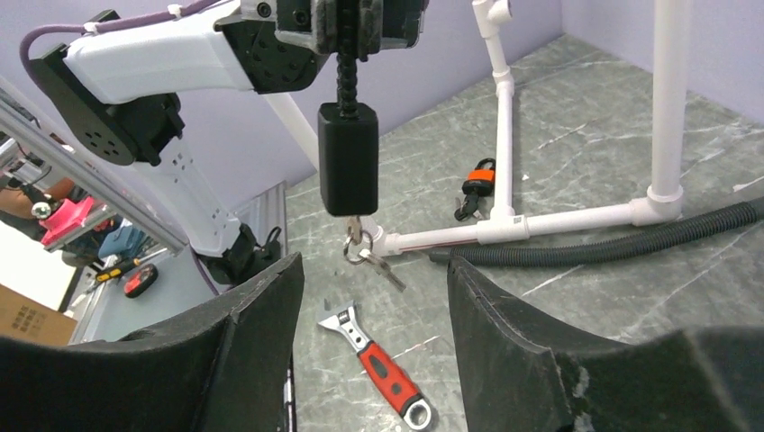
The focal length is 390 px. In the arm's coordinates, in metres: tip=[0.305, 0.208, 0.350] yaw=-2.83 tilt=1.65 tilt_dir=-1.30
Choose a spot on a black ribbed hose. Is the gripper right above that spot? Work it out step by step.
Black ribbed hose: at (683, 231)
Going straight down, the gripper lands at: (373, 263)
Error right in the picture ≈ 0.220 m
Error up in the picture ≈ 0.200 m
Picture right, in the arm's axes = (cos(yaw), sin(yaw)) = (cos(-2.83), sin(-2.83)) = (-0.952, -0.307)
Picture up, in the arm's axes = (-sin(yaw), cos(yaw)) = (0.307, -0.952)
Move = error right × picture right + error up × picture up = 0.220 × (-0.952, -0.307) + 0.200 × (0.307, -0.952) = (-0.148, -0.258) m
New position = tip + move = (0.305, 0.208) + (-0.148, -0.258) = (0.157, -0.050) m
Distance to move = √((-0.148)² + (-0.258)²) = 0.297 m
Lined up (within 0.02 m)? 0.297 ≥ 0.02, so no
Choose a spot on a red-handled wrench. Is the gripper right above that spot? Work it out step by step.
Red-handled wrench: at (396, 387)
Going straight down, the gripper lands at: (373, 263)
Error right in the picture ≈ -0.132 m, after correcting for the viewing angle (in raw pixels, the point is right of the landing spot)
Error up in the picture ≈ 0.092 m, after correcting for the viewing angle (in raw pixels, the point is below the landing spot)
Picture right, in the arm's axes = (cos(yaw), sin(yaw)) = (cos(-2.83), sin(-2.83)) = (-0.952, -0.307)
Picture up, in the arm's axes = (-sin(yaw), cos(yaw)) = (0.307, -0.952)
Move = error right × picture right + error up × picture up = -0.132 × (-0.952, -0.307) + 0.092 × (0.307, -0.952) = (0.154, -0.047) m
New position = tip + move = (0.305, 0.208) + (0.154, -0.047) = (0.459, 0.161) m
Distance to move = √(0.154² + (-0.047)²) = 0.161 m
Lined up (within 0.02 m)? 0.161 ≥ 0.02, so no
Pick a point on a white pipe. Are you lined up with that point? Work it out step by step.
White pipe: at (672, 96)
Going straight down, the gripper lands at: (373, 263)
Error right in the picture ≈ 0.215 m
Error up in the picture ≈ 0.230 m
Picture right, in the arm's axes = (cos(yaw), sin(yaw)) = (cos(-2.83), sin(-2.83)) = (-0.952, -0.307)
Picture up, in the arm's axes = (-sin(yaw), cos(yaw)) = (0.307, -0.952)
Move = error right × picture right + error up × picture up = 0.215 × (-0.952, -0.307) + 0.230 × (0.307, -0.952) = (-0.134, -0.285) m
New position = tip + move = (0.305, 0.208) + (-0.134, -0.285) = (0.171, -0.077) m
Distance to move = √((-0.134)² + (-0.285)²) = 0.315 m
Lined up (within 0.02 m)? 0.315 ≥ 0.02, so no
